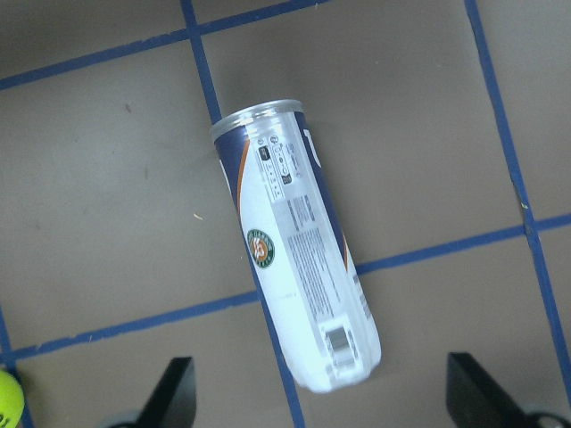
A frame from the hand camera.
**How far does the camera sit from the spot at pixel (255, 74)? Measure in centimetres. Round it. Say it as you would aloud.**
Thirty-six centimetres

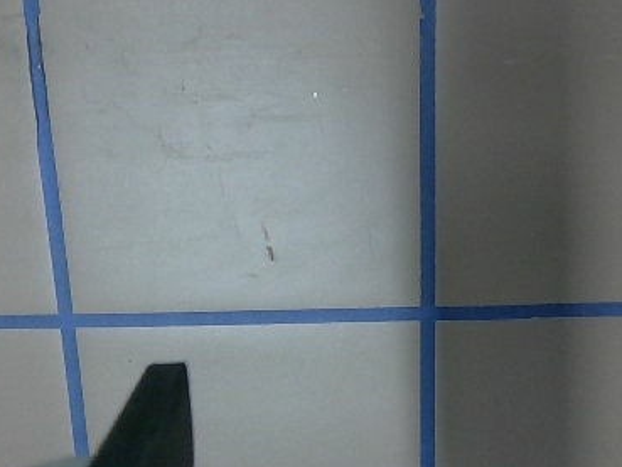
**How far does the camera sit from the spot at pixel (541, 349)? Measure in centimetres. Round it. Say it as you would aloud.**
Fifty-two centimetres

